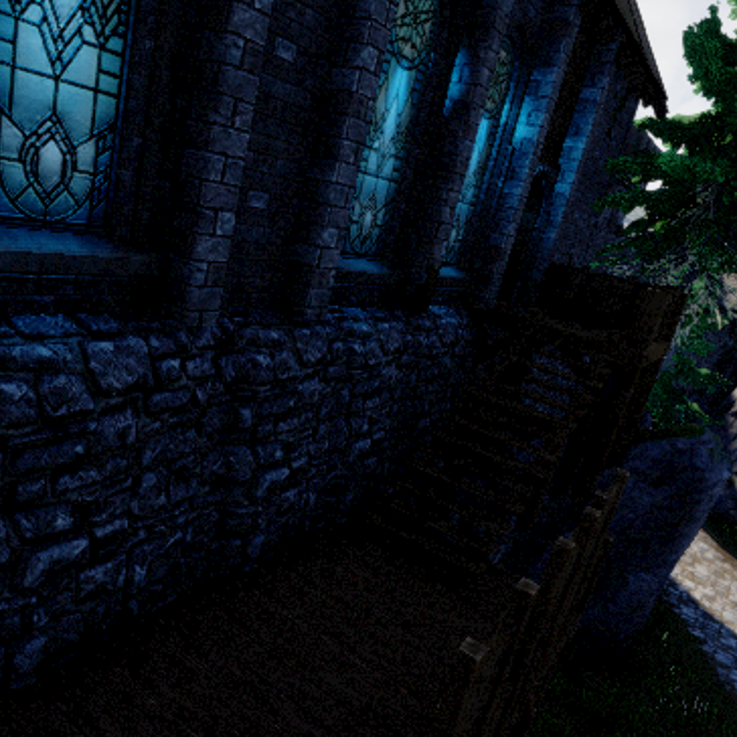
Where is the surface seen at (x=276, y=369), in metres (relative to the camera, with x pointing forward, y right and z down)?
(7.33, -1.08, 0.03)

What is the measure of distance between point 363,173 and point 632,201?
393 inches

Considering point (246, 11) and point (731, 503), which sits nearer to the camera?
point (246, 11)

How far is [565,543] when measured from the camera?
203 inches

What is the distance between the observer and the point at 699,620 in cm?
2018

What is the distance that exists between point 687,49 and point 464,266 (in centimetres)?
815

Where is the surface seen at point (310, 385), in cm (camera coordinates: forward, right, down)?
(799, -75, 23)

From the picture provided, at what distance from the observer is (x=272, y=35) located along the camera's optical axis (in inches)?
257

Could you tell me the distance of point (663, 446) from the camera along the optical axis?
14985mm

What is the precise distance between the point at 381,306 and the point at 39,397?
20.6 feet

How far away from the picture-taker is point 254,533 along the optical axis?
759cm

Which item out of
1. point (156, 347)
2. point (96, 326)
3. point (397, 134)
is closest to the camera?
point (96, 326)

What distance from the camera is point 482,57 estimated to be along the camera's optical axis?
9.63 m

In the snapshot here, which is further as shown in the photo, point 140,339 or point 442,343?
point 442,343

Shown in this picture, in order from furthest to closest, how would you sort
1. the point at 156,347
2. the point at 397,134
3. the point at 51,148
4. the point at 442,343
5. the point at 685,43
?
the point at 685,43
the point at 442,343
the point at 397,134
the point at 156,347
the point at 51,148

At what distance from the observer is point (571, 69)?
45.2 feet

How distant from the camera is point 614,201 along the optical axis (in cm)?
1661

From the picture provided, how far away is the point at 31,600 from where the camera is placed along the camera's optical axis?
495cm

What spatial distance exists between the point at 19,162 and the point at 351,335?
4.95m

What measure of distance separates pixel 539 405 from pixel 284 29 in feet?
44.5

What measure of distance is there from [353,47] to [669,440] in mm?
11436

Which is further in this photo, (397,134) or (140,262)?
(397,134)

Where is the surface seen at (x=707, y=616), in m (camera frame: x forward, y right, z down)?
(20.52, 10.07, 7.54)
